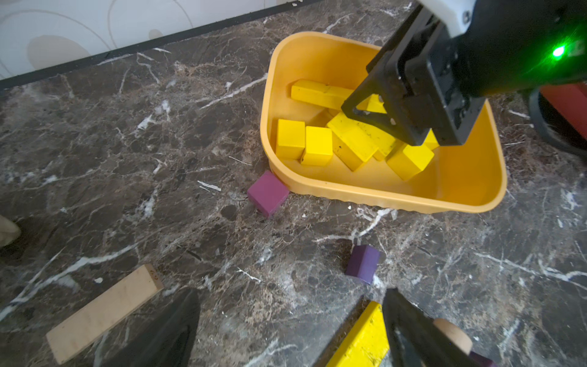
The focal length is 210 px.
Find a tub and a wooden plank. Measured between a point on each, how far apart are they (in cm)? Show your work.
Tub: pixel (396, 198), depth ≈ 17.3 cm
Wooden plank: pixel (104, 312), depth ≈ 16.3 cm
Gap in the image plane ≈ 25.1 cm
Depth gap = 17.3 - 16.3 = 1.0 cm
Total distance = √(gap in the image plane² + depth gap²) = √(25.1² + 1.0²) = 25.1 cm
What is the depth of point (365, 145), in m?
0.226
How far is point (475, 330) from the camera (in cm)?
21.6
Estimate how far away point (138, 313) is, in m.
0.178
